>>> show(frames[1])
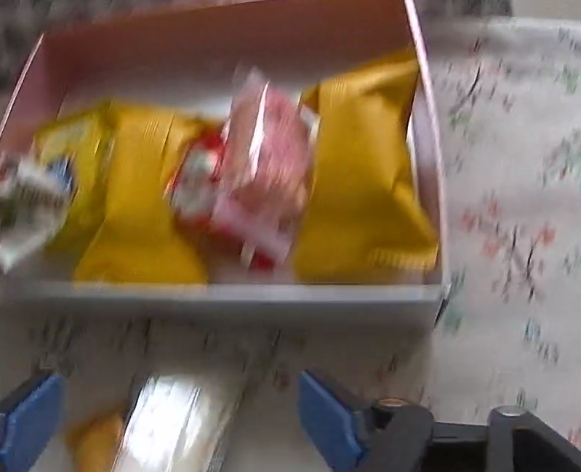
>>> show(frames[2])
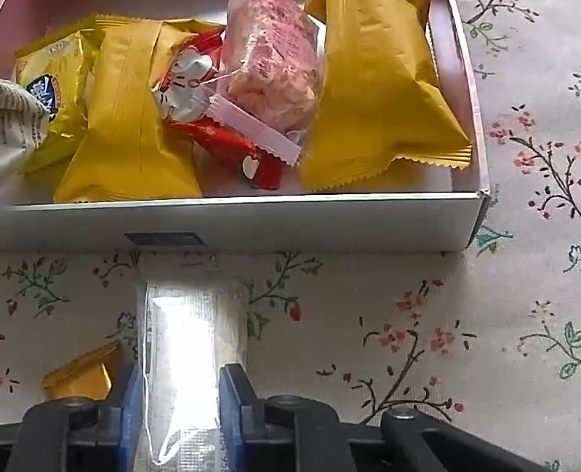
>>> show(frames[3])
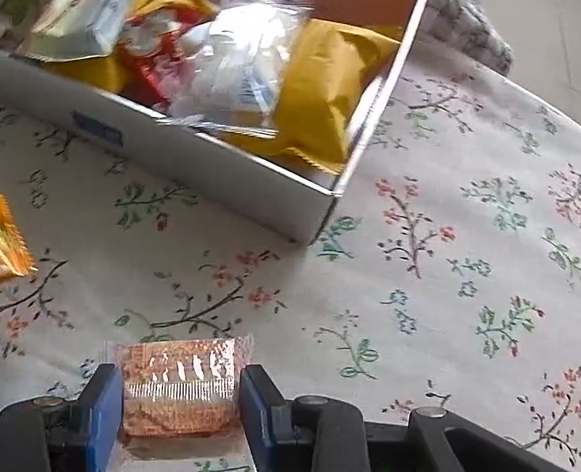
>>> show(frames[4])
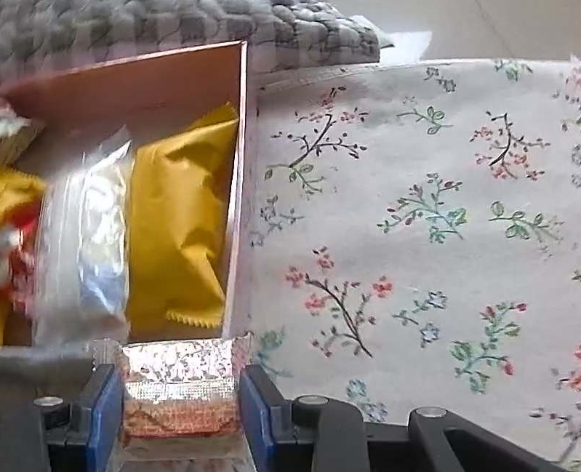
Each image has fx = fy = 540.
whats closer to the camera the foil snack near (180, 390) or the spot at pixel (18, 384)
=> foil snack near (180, 390)
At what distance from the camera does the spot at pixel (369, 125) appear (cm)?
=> 33.8
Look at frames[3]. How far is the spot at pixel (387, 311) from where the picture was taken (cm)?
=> 27.5
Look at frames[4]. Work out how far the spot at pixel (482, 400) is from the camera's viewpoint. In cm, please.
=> 24.0
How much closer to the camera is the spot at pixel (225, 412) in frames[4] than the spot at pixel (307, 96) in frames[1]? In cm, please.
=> 16.1
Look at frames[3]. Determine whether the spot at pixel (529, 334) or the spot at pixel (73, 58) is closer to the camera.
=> spot at pixel (73, 58)
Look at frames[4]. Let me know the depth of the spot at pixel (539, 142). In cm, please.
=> 32.1
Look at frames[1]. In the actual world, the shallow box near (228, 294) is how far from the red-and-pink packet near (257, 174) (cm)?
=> 5.4
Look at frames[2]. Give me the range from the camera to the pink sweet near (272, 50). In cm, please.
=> 20.7
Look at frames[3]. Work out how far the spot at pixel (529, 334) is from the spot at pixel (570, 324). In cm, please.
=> 3.8
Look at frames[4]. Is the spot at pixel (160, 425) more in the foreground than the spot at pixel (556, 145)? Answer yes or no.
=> Yes.
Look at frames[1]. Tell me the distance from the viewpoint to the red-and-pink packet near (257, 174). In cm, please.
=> 23.8
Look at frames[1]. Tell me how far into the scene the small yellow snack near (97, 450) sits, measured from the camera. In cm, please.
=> 23.5
